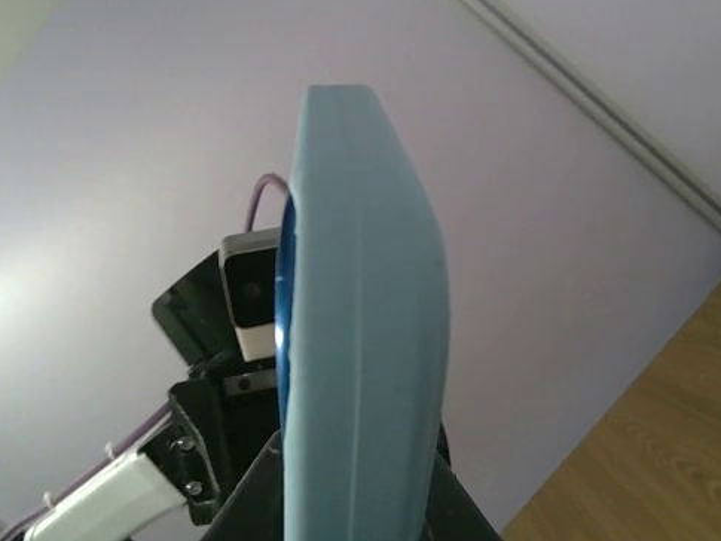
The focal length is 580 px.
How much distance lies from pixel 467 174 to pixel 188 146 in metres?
0.391

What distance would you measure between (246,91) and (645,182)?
57.2 centimetres

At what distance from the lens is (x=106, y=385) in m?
0.822

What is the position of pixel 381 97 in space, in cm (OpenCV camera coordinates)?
(2.9, -24.0, 80.3)

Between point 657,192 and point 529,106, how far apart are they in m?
0.216

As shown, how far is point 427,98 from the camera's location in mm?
804

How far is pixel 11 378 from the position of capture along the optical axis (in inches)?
32.24

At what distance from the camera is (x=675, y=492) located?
0.585 metres

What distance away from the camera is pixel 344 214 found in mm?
53

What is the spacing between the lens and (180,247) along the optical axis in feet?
2.656

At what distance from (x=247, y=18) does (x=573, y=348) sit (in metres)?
0.648

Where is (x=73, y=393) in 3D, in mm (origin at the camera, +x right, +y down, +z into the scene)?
(-411, 176, 822)

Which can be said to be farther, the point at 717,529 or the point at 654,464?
the point at 654,464

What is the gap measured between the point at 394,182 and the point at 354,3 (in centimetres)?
82.1

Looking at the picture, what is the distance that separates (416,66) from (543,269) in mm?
334

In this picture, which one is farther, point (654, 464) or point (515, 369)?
point (515, 369)

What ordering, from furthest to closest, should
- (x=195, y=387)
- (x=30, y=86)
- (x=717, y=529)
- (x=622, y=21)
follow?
(x=30, y=86)
(x=622, y=21)
(x=717, y=529)
(x=195, y=387)

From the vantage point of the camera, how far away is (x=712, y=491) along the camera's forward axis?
0.550m

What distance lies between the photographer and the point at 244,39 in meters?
0.796

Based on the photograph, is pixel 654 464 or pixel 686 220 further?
pixel 686 220

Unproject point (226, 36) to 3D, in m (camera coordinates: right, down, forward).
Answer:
(-0.186, -0.325, 0.795)

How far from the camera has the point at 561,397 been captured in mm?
831

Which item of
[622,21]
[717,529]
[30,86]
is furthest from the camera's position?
[30,86]
